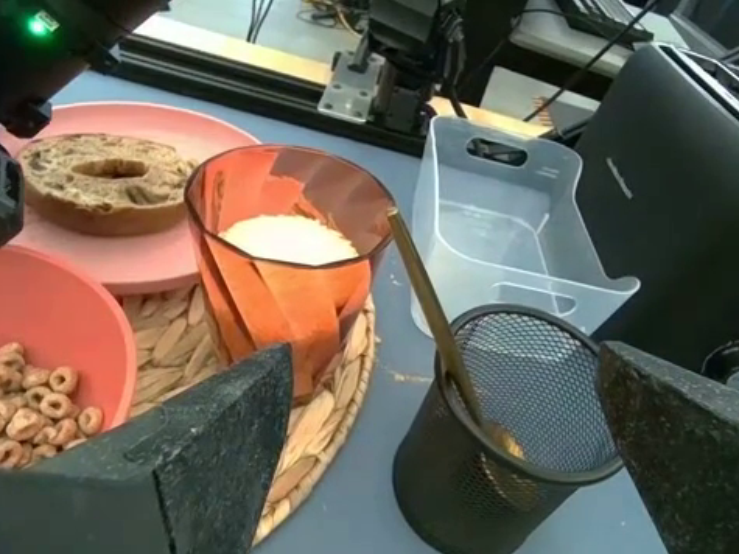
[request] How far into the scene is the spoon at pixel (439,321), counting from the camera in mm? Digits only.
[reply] 177
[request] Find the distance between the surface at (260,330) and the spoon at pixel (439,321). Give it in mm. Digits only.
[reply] 80
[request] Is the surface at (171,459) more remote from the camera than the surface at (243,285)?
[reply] no
